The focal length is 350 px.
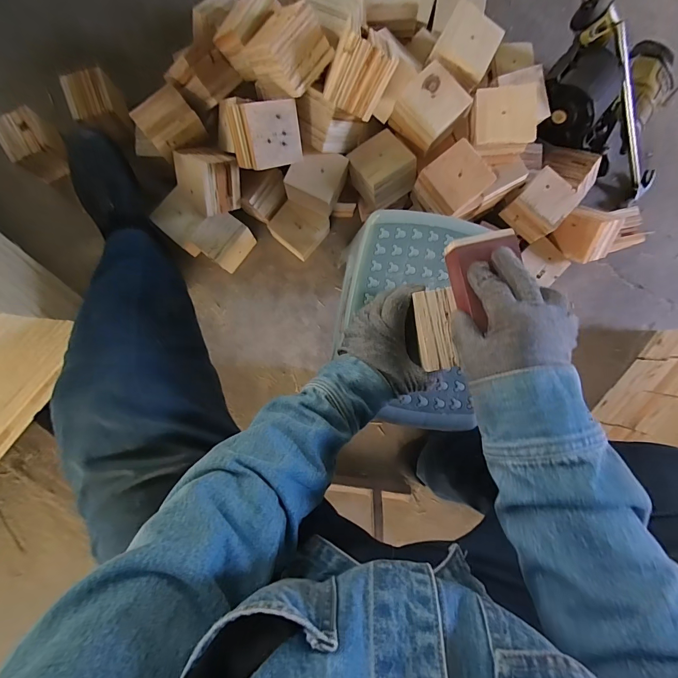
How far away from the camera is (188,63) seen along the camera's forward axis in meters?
0.612

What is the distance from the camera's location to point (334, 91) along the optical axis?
1.803 ft

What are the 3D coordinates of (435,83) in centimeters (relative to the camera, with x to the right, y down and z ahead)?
(16.2, -42.6, 58.1)

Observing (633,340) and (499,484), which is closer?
(499,484)

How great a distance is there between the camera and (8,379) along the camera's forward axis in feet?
1.892

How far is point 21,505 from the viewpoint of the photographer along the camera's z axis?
2.589 feet

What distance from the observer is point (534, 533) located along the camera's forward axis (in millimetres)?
289

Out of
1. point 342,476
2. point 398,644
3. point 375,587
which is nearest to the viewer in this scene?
point 398,644

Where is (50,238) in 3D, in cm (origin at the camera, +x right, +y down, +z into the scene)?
(-68.9, -24.0, 83.1)

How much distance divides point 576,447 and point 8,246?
992mm

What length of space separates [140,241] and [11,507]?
68.2cm

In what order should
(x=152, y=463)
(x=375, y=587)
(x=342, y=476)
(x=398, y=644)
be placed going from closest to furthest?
(x=398, y=644), (x=375, y=587), (x=152, y=463), (x=342, y=476)

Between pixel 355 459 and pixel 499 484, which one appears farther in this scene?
pixel 355 459

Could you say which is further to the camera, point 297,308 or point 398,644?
point 297,308

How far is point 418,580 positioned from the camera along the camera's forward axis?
0.807 ft

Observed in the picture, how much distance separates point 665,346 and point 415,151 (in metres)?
0.712

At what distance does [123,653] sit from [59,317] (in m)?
0.567

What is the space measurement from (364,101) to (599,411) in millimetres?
816

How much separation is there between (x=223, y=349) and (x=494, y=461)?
2.030ft

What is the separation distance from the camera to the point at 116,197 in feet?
2.219

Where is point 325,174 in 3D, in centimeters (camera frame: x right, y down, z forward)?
(-2.5, -30.5, 64.7)

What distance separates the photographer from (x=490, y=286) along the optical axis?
341mm

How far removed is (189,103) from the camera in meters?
0.648
